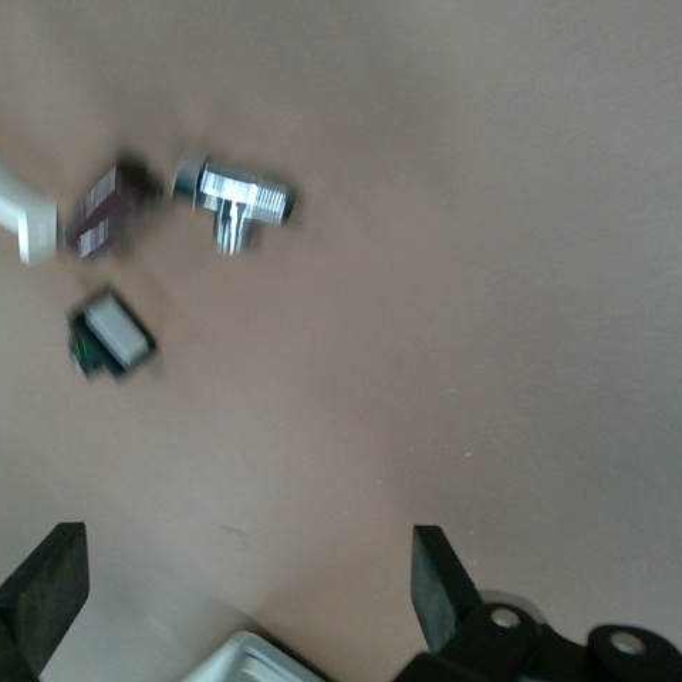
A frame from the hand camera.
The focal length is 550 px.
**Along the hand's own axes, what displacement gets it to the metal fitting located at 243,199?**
Left by 0.4 in / up by 4.8 in / forward by 4.2 in.

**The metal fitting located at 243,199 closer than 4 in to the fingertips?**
No.

